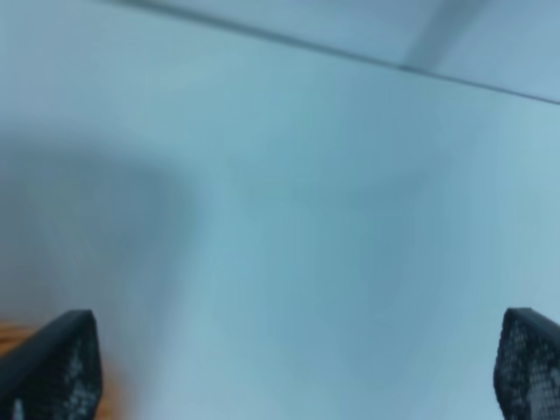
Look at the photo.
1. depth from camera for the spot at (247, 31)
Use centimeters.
35.3 centimeters
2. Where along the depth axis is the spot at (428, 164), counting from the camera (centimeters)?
33.8 centimeters
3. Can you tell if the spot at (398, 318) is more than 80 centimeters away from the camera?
nope
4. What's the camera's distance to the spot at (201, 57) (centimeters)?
34.5 centimeters
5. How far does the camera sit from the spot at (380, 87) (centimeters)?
34.6 centimeters
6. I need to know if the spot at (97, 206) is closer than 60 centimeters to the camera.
yep
